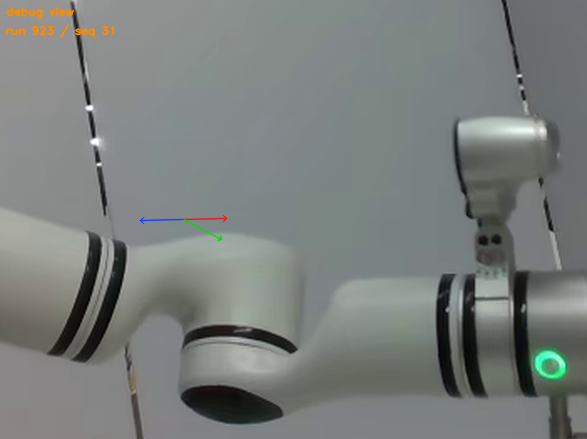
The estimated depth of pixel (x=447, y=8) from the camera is 96cm.
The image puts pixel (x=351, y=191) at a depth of 92cm.
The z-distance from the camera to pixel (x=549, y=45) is 92cm.
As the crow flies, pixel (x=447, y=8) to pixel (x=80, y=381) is 48cm.
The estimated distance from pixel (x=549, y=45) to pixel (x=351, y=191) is 23cm.
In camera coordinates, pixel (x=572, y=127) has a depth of 90cm.
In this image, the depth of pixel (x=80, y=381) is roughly 85cm.
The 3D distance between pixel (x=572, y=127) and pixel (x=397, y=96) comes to 16cm.
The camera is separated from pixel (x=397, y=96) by 94cm.
